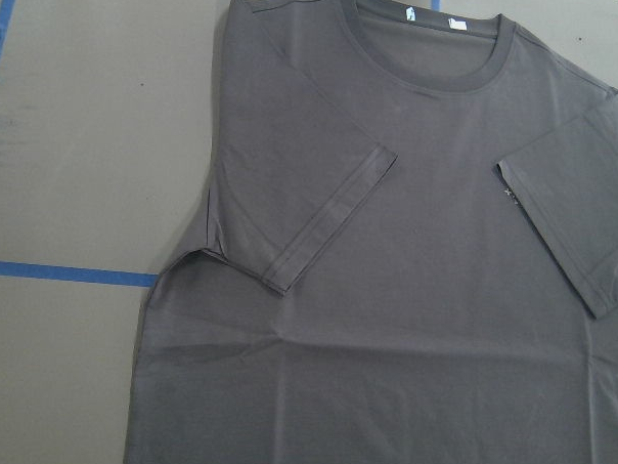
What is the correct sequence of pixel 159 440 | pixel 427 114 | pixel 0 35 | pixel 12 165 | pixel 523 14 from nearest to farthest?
pixel 159 440
pixel 12 165
pixel 0 35
pixel 427 114
pixel 523 14

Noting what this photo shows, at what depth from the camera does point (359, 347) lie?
1.270 feet

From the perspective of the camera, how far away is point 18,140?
37.0cm

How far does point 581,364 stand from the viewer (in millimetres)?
431

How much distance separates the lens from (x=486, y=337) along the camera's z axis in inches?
16.38

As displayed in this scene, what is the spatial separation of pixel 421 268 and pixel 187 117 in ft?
0.796

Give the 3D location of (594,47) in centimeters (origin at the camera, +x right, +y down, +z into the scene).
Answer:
(33.4, -21.5, 55.9)

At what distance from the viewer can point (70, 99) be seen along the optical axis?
389 mm

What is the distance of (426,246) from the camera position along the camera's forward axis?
0.429 meters

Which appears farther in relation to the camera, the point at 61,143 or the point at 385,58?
the point at 385,58

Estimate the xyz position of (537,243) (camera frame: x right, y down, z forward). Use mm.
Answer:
(219, 11, 459)

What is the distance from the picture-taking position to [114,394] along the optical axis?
33.5 cm

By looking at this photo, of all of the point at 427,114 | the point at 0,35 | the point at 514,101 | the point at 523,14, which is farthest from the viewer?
the point at 523,14

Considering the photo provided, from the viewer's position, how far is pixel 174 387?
1.133 feet

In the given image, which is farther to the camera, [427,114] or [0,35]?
[427,114]

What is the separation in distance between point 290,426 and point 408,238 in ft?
0.618

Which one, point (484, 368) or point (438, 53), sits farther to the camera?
point (438, 53)

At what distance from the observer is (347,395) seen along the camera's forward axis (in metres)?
0.374

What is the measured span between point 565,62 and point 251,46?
356mm

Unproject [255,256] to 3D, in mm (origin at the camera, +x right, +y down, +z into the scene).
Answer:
(-44, 20, 388)

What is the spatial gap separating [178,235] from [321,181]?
0.132 m

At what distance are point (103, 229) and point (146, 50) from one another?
0.549 feet

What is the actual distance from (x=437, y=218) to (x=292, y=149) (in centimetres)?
14.7
